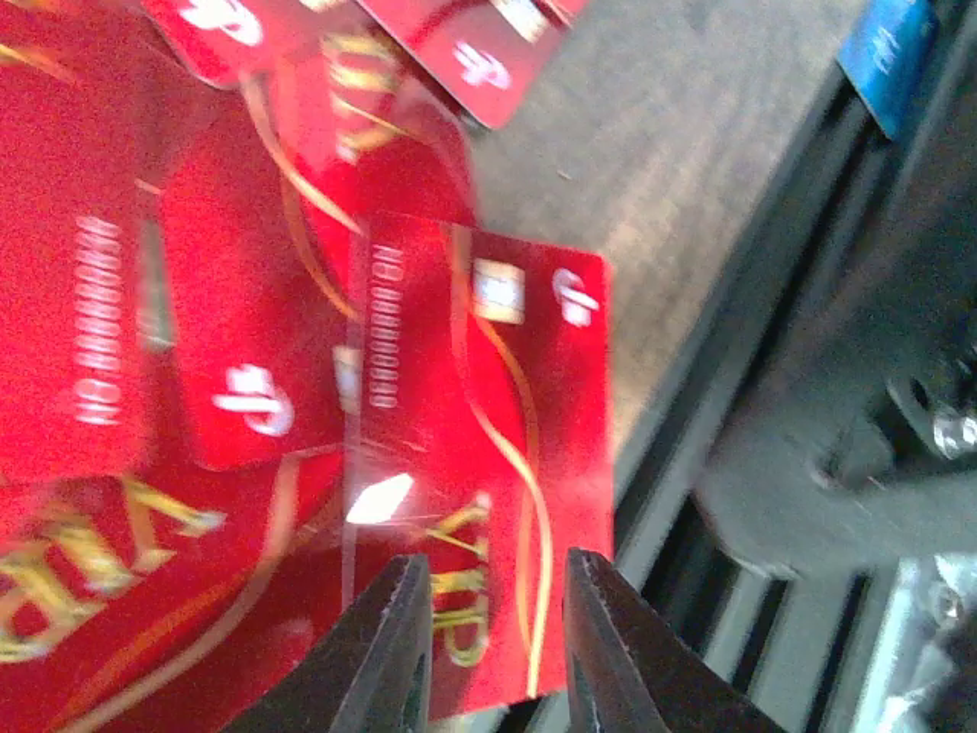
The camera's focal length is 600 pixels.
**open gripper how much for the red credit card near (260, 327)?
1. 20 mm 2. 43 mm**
1. 20 mm

